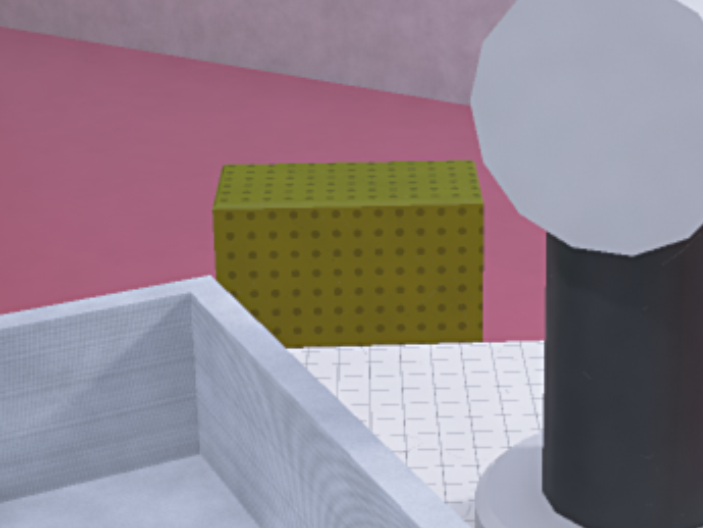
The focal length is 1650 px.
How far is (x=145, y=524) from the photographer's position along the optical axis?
64.3cm

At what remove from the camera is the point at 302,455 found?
0.579 meters

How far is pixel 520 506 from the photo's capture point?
0.583 m

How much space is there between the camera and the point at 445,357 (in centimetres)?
77.9

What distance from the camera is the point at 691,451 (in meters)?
0.551

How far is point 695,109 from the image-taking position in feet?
1.574

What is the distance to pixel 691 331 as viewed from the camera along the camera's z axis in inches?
20.98

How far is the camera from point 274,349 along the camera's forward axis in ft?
2.014

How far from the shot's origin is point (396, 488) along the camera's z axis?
51.7 centimetres
